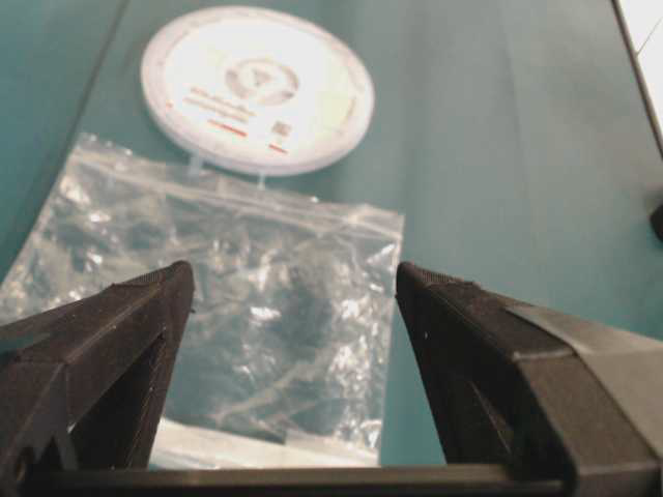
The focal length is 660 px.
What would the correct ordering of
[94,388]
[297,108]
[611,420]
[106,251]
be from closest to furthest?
[611,420], [94,388], [106,251], [297,108]

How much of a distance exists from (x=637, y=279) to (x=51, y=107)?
1.389 ft

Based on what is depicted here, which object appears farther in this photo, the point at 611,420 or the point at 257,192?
the point at 257,192

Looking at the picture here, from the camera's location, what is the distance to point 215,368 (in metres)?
0.36

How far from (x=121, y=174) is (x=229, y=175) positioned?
6.9 centimetres

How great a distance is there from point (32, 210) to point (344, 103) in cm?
23.4

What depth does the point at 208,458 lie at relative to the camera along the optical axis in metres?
0.33

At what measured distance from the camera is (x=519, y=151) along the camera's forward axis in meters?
0.51

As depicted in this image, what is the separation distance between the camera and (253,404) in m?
0.35

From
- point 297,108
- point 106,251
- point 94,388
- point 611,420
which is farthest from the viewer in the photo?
point 297,108

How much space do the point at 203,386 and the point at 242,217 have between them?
0.384ft

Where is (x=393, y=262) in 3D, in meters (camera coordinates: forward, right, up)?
(0.428, 0.048, -0.012)

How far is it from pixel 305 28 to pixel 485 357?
48.1 cm

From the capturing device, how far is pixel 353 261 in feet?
1.38

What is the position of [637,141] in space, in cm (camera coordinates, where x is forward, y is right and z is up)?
(55.1, 26.7, 8.7)

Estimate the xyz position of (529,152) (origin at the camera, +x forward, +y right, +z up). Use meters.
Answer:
(0.516, 0.165, 0.072)

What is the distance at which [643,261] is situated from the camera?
0.47 m

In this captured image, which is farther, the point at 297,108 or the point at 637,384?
the point at 297,108

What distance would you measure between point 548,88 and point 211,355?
0.38 metres

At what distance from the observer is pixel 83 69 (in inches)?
18.60

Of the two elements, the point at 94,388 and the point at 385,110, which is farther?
the point at 385,110

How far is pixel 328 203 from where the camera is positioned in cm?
44.5

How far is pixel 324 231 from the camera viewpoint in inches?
16.94
